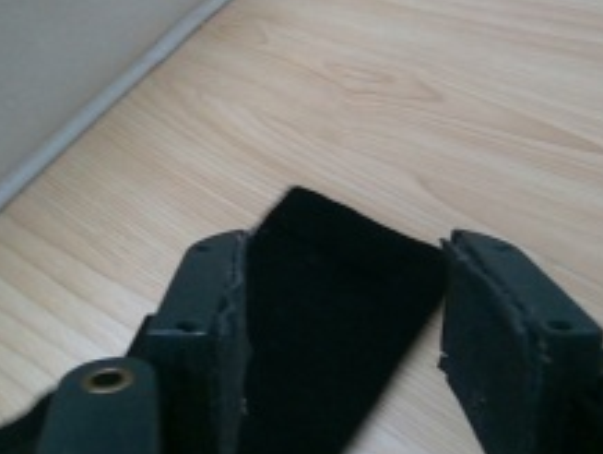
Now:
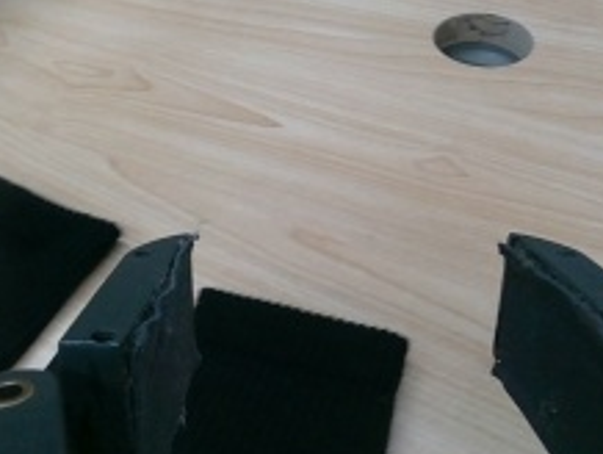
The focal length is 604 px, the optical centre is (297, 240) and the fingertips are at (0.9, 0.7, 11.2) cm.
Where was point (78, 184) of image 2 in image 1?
[388, 203]
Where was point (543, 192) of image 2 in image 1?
out of view
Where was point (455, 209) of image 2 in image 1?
out of view
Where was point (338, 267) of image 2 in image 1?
out of view
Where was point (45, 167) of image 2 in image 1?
[345, 181]
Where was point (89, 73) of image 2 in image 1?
[367, 78]
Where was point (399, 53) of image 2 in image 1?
out of view
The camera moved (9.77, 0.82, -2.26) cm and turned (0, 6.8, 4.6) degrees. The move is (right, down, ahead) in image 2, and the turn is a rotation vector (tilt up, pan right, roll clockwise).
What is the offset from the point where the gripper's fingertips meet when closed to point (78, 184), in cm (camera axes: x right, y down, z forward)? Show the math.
In image 1: (388, 203)
Lens distortion: small
Corrected for the turn = (388, 203) rotated by (0, -6.8, -4.6) degrees = (313, 199)
Shift in x = 313 - 78 = 235 px
Pixels from centre = 313 - 297 = 16 px
Depth = (focal length · move right - pixels from centre · move ahead) / shift = (604 · 9.77 - 16 · (-2.26)) / 235 = (5901.08 - (-36.16)) / 235 = 5937.24 / 235 = 25.3 cm
Right of the camera = (x - centre x) · depth / focal length = (78 - 297) · 25.3 / 604 = -9.2 cm
Down from the camera = (y - centre y) · depth / focal length = (184 - 240) · 25.3 / 604 = -2.3 cm
From the fingertips = (right, down, depth) - fingertips = (-9.2, -2.3, 25.3) - (0.9, 0.7, 11.2) = (-10.1, -3.0, 14.1) cm
Between the fingers? no
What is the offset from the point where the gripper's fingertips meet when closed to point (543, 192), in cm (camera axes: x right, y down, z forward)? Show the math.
In image 1: out of view, so can't triangulate
Depth by eye ≈ 23.4 cm
Right of the camera = (x - centre x) · depth / focal length = (543 - 297) · 23.4 / 604 = 9.5 cm
Down from the camera = (y - centre y) · depth / focal length = (192 - 240) · 23.4 / 604 = -1.9 cm
From the fingertips = (right, down, depth) - fingertips = (9.5, -1.9, 23.4) - (0.9, 0.7, 11.2) = (8.6, -2.6, 12.2) cm
Between the fingers? no
